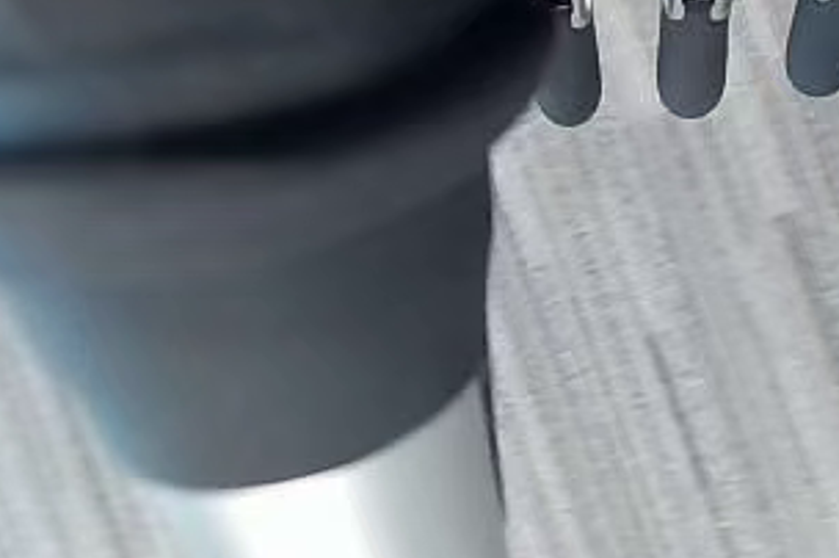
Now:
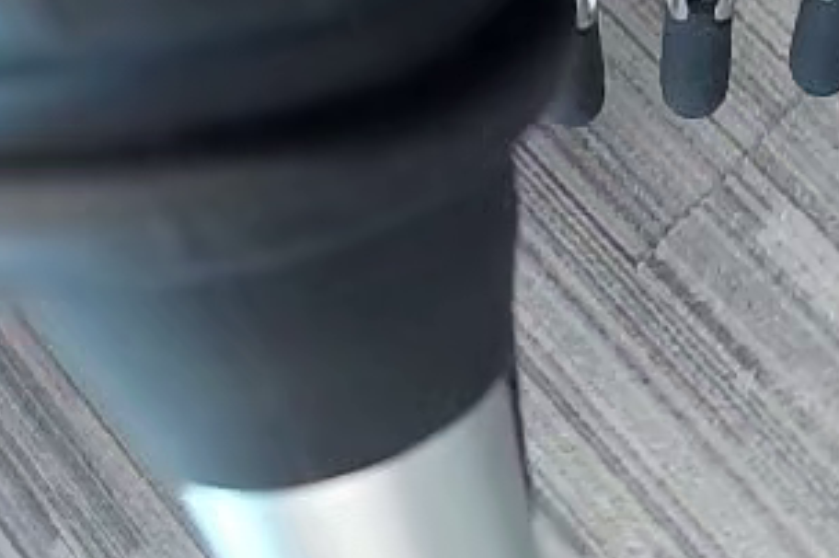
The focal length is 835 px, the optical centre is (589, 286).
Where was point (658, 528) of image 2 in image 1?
hidden
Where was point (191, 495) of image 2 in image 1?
on the gripper
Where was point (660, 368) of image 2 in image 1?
hidden
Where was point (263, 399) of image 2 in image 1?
on the gripper
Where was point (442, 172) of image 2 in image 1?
on the gripper
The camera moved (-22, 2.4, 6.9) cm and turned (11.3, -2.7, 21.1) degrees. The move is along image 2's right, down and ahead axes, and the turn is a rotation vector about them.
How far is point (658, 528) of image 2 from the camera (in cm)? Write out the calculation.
Same point in image 1: hidden, so can't triangulate
Depth ≈ 62.5 cm
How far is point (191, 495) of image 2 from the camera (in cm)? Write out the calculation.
Same point in image 1: it moves with the camera, so can't triangulate
Depth ≈ 5.8 cm
